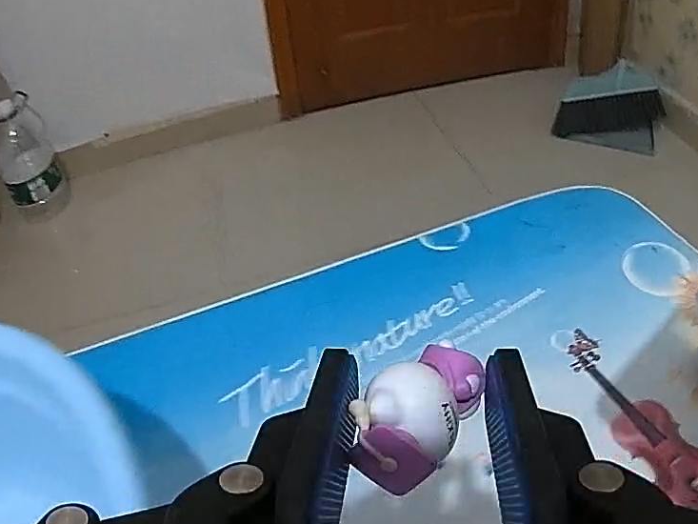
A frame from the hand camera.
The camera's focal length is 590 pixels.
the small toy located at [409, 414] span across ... 0.020m
